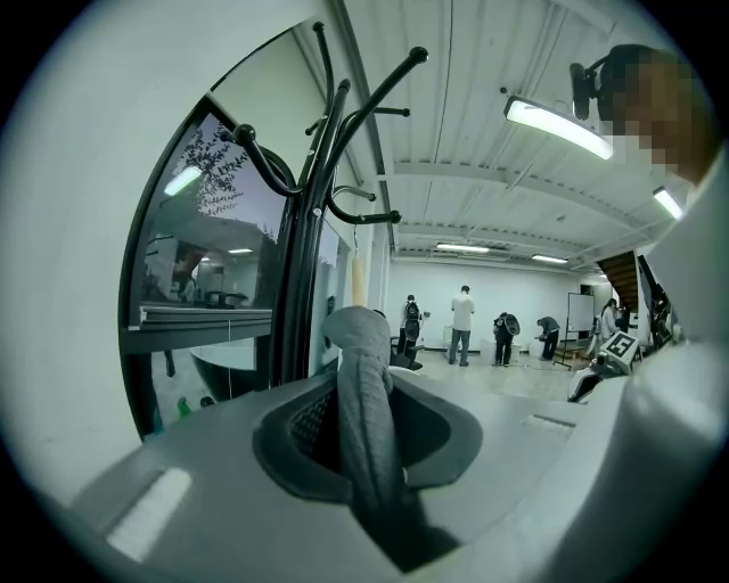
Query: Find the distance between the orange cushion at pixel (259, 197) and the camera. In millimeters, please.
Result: I don't see an orange cushion.
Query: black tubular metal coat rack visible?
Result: Yes
